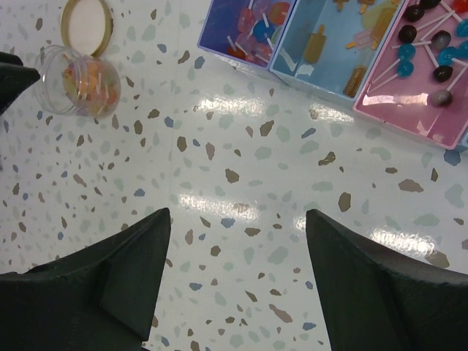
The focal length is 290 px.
Is the separation between the lid seen at <86, 25> and the tool tip below 94 cm? Answer yes or no.

yes

Is the jar beyond where the jaws end up after a 39 cm advance along their pointing direction? Answer yes or no.

no

How far is the jar displaced sideways from the gripper fingers? Report lengths in cm.

left 19.0

